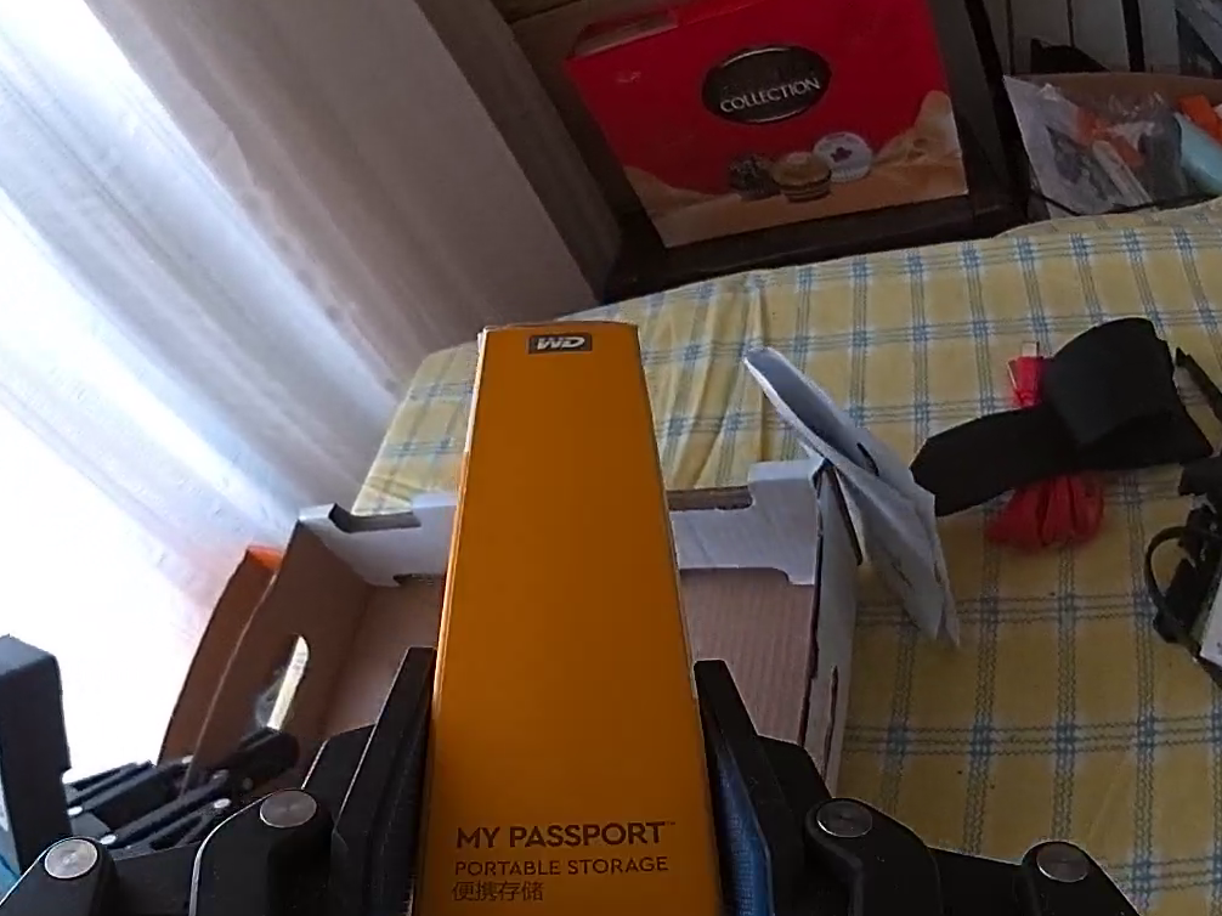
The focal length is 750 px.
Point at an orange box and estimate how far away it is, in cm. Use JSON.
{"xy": [566, 889], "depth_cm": 7.9}
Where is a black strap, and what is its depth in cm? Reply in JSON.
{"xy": [1113, 412], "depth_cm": 20.1}
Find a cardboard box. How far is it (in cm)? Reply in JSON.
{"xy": [768, 554], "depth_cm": 25.8}
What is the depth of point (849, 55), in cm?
52.8
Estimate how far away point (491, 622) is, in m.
0.109
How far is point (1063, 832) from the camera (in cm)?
17.3
